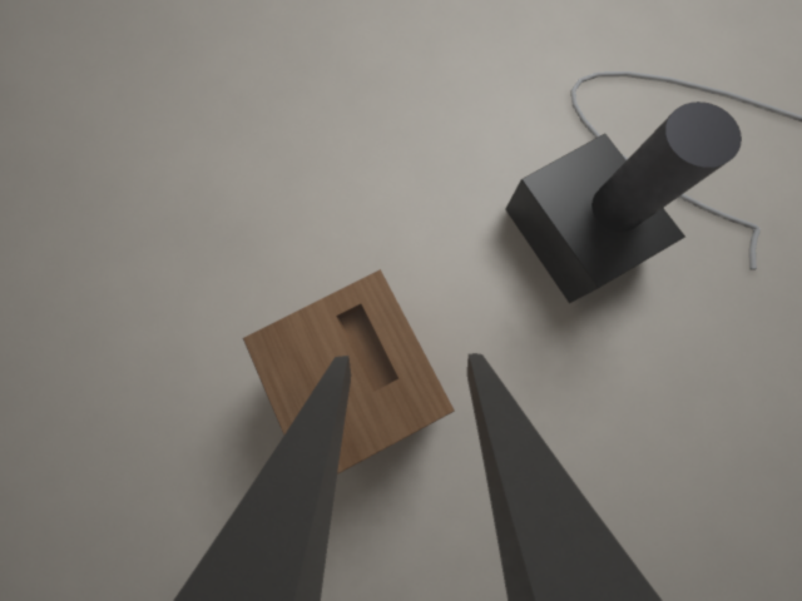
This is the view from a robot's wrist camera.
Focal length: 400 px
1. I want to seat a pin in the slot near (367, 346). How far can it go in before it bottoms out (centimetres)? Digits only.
1.0
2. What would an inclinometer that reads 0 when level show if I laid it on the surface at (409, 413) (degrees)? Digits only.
0
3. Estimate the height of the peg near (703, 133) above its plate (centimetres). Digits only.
6.5
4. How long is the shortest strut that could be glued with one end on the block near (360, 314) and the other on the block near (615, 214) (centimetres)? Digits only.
9.7
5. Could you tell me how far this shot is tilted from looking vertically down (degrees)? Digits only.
12
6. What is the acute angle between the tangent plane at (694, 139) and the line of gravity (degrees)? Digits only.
90
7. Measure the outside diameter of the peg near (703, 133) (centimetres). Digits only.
2.9
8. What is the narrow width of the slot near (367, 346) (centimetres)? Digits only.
1.3
